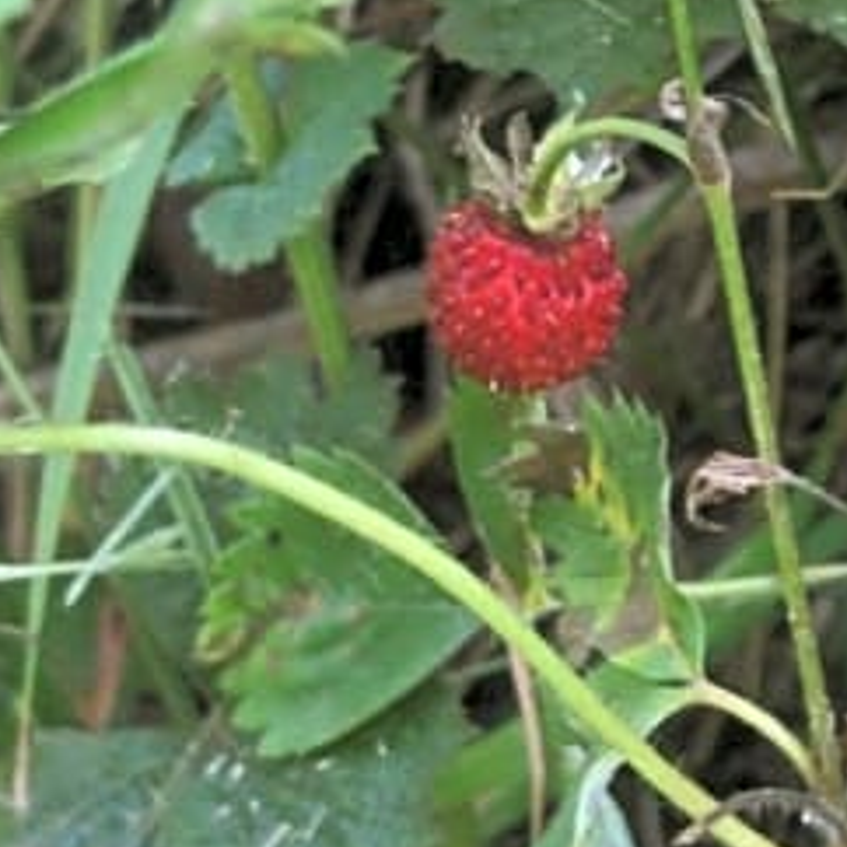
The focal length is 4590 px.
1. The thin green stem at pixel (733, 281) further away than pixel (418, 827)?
No
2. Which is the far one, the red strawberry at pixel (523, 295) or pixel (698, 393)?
pixel (698, 393)
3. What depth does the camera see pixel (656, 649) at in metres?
0.270
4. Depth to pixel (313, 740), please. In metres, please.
0.310
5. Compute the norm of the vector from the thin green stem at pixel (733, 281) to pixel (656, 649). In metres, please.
0.023
